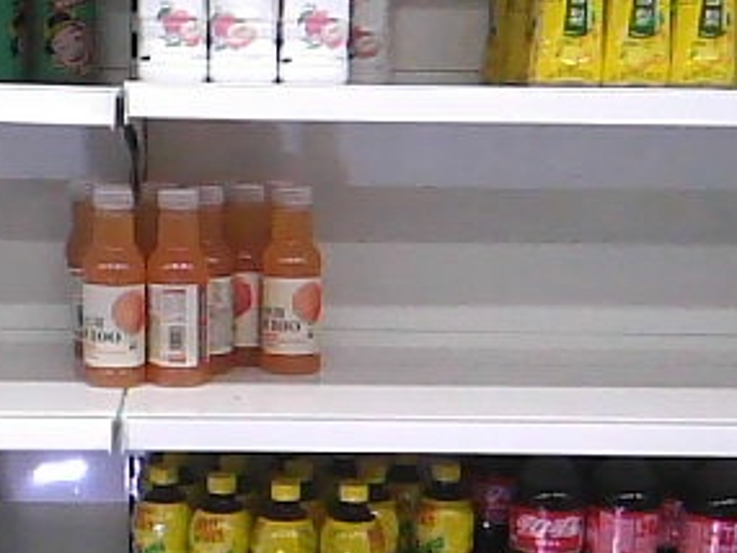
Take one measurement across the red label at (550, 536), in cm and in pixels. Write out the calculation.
Actual size ~ 6.4 cm
Opposite edges: (510, 536), (583, 536)
Size in pixels = 583 - 510 = 73 px
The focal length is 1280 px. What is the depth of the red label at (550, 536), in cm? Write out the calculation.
Depth = focal length * actual size / size in pixels = 1280 * 6.4 / 73 = 112.2 cm
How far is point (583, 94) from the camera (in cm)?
100.0
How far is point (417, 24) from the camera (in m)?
1.231
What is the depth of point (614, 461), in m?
1.172
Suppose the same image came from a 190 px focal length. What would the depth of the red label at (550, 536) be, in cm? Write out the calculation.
Depth = focal length * actual size / size in pixels = 190 * 6.4 / 73 = 16.7 cm
